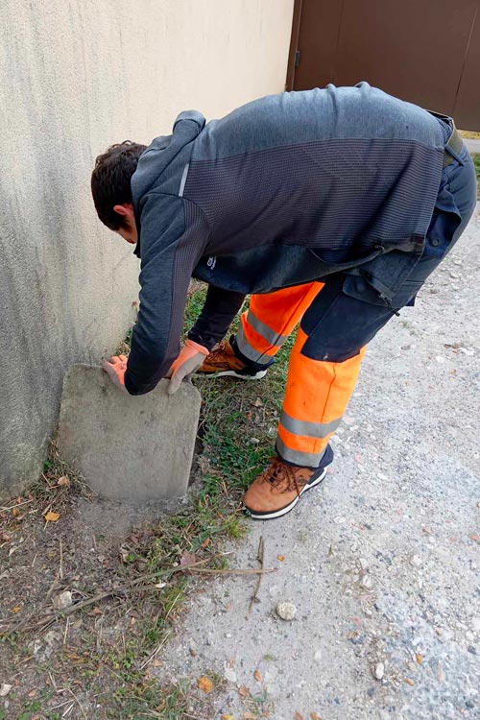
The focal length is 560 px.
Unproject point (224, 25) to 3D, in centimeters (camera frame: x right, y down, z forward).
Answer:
(-11, -235, 395)

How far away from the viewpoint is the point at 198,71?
11.5 feet

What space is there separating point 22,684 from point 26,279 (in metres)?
1.18

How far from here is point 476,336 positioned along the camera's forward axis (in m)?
3.45

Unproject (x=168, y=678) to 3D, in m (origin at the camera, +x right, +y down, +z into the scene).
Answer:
(-0.21, 0.93, 1.64)

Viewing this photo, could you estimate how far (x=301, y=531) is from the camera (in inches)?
83.5

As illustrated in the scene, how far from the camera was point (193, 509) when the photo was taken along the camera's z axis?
2107mm

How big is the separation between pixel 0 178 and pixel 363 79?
6605mm

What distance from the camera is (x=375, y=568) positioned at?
6.61 ft

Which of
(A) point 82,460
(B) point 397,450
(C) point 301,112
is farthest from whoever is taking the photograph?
(B) point 397,450

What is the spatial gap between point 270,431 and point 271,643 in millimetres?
954

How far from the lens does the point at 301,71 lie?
23.2 feet

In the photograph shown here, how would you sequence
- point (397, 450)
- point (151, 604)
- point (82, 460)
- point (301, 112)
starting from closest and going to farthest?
point (301, 112) < point (151, 604) < point (82, 460) < point (397, 450)

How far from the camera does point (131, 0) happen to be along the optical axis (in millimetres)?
2281

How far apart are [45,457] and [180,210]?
1137mm

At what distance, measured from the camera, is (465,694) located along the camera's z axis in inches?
66.2

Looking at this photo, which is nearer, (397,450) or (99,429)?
(99,429)

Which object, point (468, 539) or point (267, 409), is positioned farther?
point (267, 409)

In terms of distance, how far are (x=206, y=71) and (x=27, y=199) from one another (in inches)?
97.8

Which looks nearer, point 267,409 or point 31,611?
point 31,611

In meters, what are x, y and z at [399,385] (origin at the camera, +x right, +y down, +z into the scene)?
(0.85, 0.13, 2.99)

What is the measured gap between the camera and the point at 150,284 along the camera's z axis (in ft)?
4.95

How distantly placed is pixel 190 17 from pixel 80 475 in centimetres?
259
